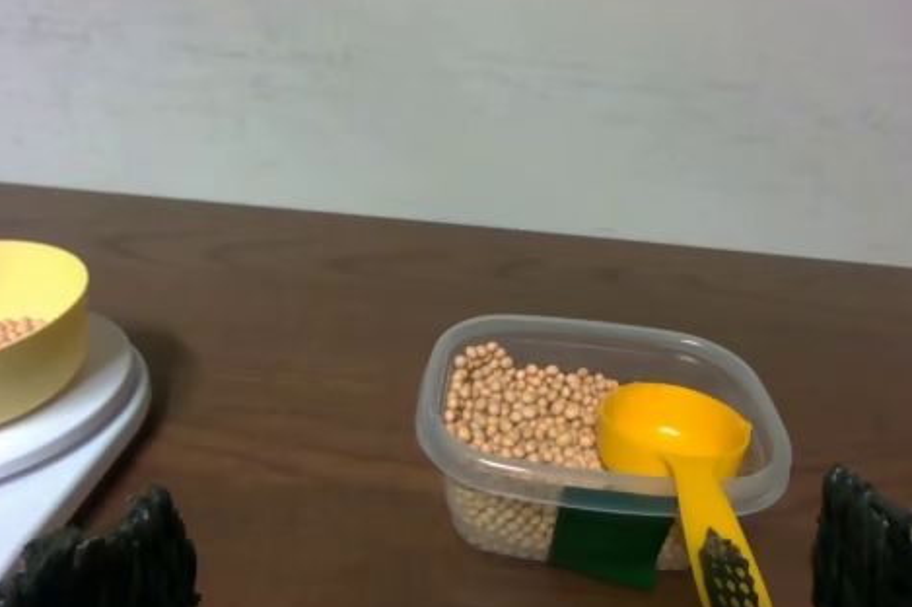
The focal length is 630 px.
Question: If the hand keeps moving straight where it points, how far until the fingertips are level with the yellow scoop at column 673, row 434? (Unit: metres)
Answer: 0.172 metres.

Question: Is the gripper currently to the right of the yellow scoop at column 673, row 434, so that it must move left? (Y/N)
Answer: N

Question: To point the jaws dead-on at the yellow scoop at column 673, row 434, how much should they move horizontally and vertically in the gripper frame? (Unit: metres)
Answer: Right 0.084 metres, then down 0.095 metres.

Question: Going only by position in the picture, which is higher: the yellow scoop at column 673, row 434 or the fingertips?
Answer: The yellow scoop at column 673, row 434.

